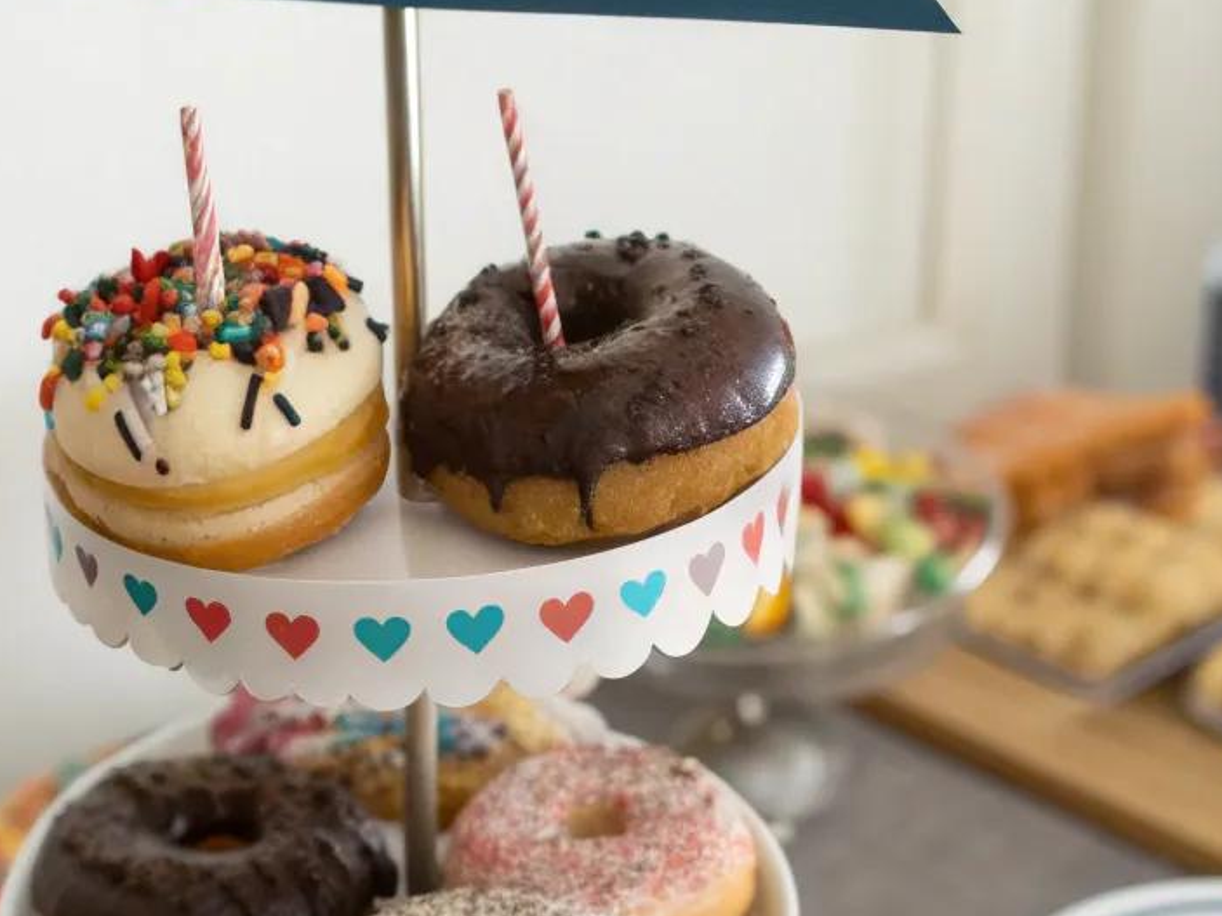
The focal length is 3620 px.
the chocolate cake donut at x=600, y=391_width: 87 millimeters
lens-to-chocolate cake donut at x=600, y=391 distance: 776 millimeters
